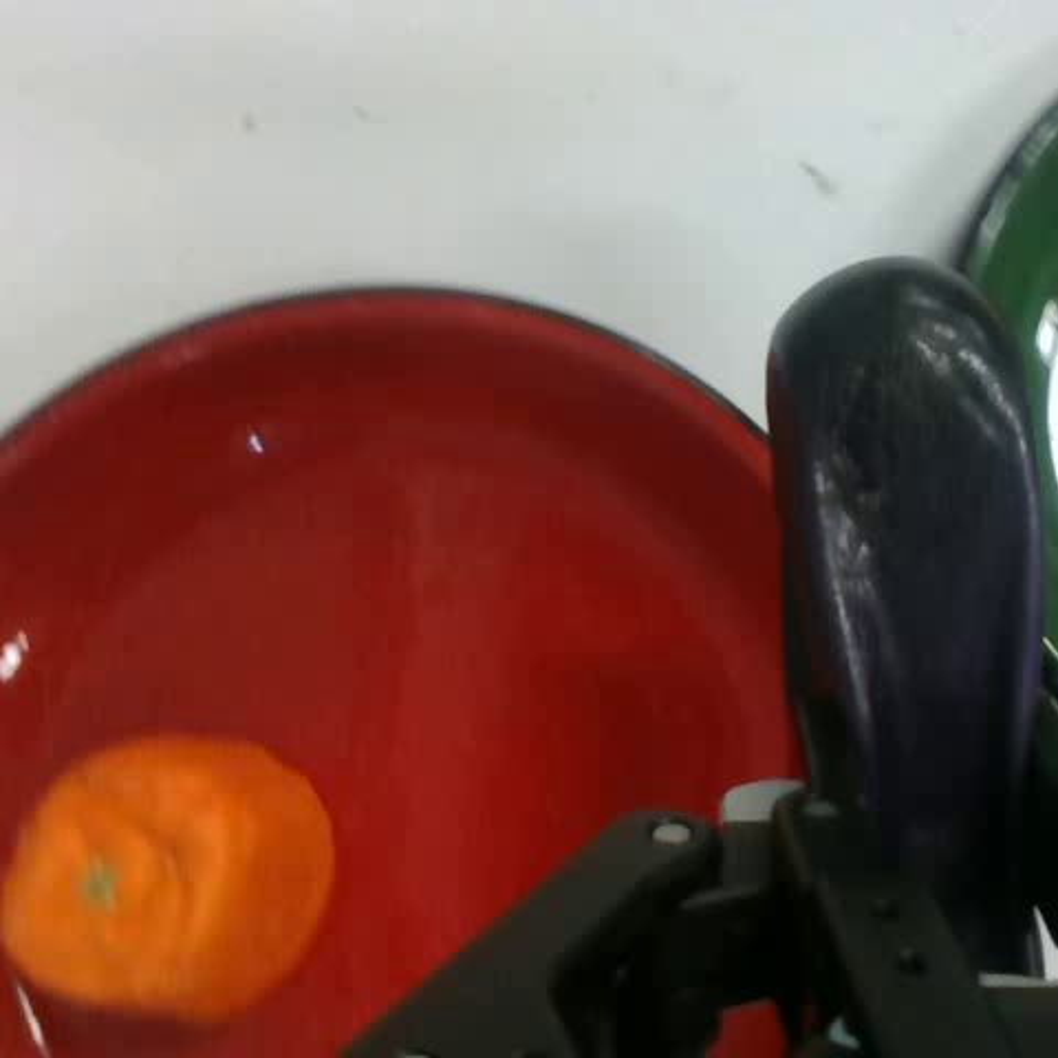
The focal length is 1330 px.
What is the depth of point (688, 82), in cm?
35.8
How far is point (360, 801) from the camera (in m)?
0.32
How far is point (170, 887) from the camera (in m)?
0.27
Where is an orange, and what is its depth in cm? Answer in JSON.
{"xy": [166, 876], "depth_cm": 26.5}
